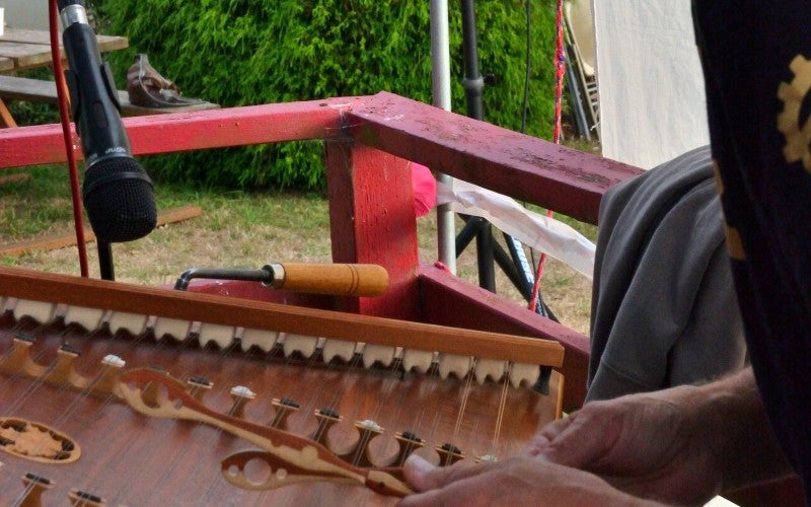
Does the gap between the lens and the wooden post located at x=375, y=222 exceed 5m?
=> nope
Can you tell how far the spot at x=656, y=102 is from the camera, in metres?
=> Approximately 2.667m.
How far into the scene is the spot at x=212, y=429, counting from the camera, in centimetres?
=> It's 136.5cm away.
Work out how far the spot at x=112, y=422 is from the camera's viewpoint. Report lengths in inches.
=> Maybe 53.9in.
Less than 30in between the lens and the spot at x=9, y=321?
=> nope
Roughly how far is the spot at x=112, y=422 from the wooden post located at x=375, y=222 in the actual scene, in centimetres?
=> Looks like 88.9cm.
